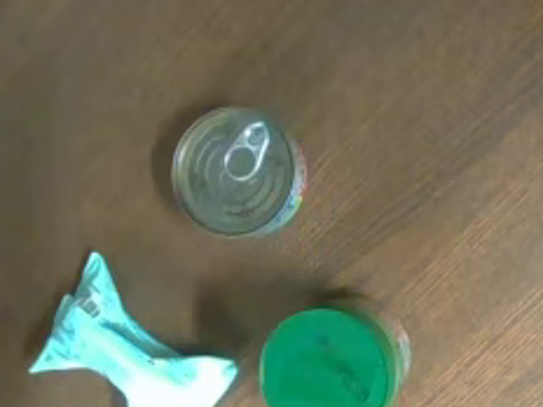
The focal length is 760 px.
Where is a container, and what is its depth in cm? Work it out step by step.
Position in the image: (237, 157)
Endpoints: (172, 171), (305, 171)
Span in pixels = 305 - 172 = 133 px
True span ≈ 8.0 cm
Distance = focal length × true span / span in pixels = 760 × 8.0 / 133 = 45.7 cm
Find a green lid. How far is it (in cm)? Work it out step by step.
Position in the image: (326, 354)
Endpoints: (260, 375), (396, 375)
Span in pixels = 396 - 260 = 136 px
True span ≈ 6.7 cm
Distance = focal length × true span / span in pixels = 760 × 6.7 / 136 = 37.4 cm
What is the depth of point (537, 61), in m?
0.423
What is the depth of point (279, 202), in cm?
43.6
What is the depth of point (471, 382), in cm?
43.2
